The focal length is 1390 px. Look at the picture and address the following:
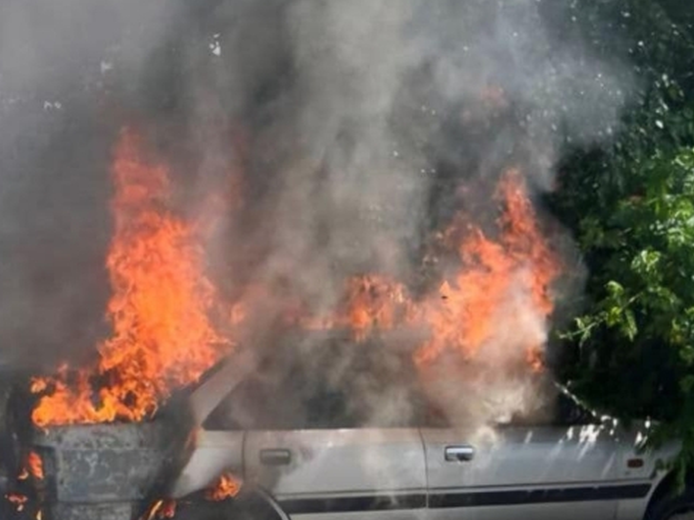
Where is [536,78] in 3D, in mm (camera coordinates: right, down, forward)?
(1187, -1135, 8772)

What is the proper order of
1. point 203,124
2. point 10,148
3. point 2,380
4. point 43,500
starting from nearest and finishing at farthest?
point 43,500
point 203,124
point 10,148
point 2,380

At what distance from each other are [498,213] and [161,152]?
7.69 ft

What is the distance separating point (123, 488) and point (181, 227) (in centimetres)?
214

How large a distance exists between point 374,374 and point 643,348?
164 centimetres

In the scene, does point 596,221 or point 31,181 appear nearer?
point 596,221

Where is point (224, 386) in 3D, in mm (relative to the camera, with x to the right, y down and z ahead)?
(-686, 706, 7769)

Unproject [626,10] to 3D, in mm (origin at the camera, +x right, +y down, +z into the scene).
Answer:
(1841, -1641, 9280)

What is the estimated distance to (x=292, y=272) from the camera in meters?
8.78

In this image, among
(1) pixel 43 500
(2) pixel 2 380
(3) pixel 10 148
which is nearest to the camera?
(1) pixel 43 500

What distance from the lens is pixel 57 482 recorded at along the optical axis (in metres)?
7.41

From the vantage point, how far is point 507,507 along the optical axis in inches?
316

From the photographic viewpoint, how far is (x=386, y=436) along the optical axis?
7.89 meters

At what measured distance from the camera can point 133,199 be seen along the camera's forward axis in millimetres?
9271

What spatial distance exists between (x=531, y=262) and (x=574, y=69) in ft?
4.18

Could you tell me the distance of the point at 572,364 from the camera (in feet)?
28.0

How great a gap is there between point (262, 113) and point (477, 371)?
227 cm

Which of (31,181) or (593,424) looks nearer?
(593,424)

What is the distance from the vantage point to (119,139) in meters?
9.78

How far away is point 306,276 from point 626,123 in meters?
2.30

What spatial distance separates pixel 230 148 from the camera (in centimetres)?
927

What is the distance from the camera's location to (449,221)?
8880 millimetres

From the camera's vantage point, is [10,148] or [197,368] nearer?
[197,368]
